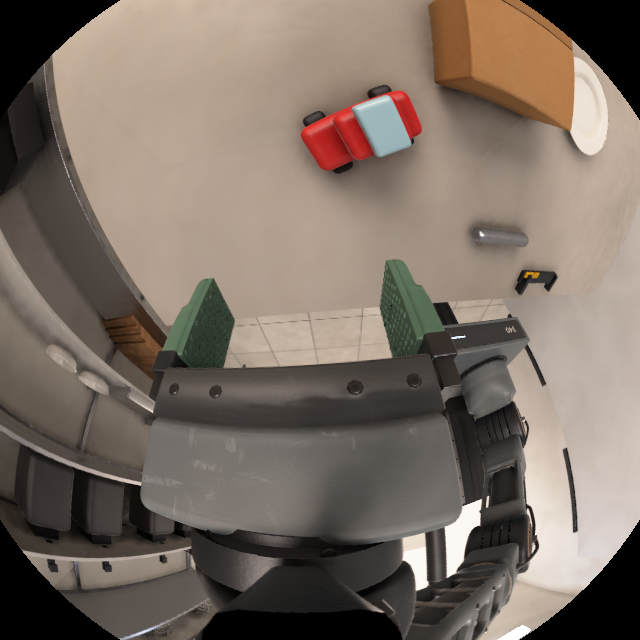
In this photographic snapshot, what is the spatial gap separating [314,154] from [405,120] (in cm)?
9.5

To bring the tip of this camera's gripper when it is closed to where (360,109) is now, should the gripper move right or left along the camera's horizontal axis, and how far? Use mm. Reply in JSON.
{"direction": "right", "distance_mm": 43}

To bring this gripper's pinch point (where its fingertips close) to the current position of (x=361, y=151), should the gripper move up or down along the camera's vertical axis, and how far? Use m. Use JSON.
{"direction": "up", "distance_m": 0.132}

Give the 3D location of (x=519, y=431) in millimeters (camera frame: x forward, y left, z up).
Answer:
(306, -420, -235)

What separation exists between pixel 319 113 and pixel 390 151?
0.085 metres

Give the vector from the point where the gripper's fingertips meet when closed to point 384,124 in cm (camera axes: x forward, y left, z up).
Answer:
(0.1, -6.4, 14.3)

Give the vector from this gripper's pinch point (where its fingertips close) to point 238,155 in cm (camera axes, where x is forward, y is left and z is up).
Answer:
(7.2, 8.2, 17.3)

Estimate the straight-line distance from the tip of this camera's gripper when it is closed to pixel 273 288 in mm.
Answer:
243

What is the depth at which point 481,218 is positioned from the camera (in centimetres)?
25.8

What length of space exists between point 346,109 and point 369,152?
0.054 meters

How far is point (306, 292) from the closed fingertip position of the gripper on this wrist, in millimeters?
243

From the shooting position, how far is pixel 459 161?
0.656 ft

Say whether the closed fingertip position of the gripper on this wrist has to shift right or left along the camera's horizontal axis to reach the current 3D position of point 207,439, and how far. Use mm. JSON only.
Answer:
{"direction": "left", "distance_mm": 21}

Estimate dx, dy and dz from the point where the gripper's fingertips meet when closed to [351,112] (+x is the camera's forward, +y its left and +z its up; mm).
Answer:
(2, -37, 157)

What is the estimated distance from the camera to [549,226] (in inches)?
9.51

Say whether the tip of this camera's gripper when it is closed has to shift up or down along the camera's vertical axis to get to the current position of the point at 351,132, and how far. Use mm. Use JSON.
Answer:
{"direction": "up", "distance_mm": 143}

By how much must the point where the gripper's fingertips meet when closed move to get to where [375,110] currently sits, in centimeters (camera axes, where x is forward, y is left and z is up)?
(-0.8, -5.5, 15.0)

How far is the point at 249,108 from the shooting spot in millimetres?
159

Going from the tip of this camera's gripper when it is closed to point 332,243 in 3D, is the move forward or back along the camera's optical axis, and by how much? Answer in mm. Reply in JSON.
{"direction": "forward", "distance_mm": 173}

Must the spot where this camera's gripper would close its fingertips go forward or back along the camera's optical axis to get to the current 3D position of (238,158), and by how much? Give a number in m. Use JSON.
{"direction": "forward", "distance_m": 0.074}
